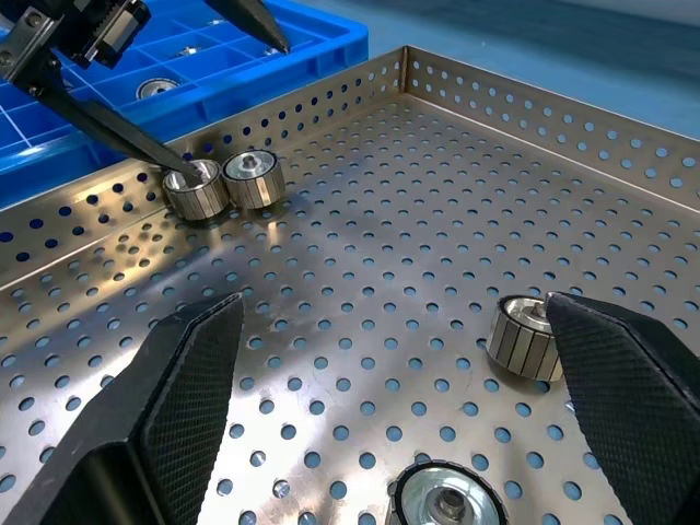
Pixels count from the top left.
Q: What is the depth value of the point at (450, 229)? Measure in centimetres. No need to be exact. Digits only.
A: 25
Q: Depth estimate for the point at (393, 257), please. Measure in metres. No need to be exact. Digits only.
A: 0.24
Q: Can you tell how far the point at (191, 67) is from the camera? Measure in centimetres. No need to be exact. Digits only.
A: 37
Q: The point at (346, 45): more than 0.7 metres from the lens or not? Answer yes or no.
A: No.
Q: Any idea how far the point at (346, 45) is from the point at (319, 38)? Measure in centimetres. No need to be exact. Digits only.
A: 6
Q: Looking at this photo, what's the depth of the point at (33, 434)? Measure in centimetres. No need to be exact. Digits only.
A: 18
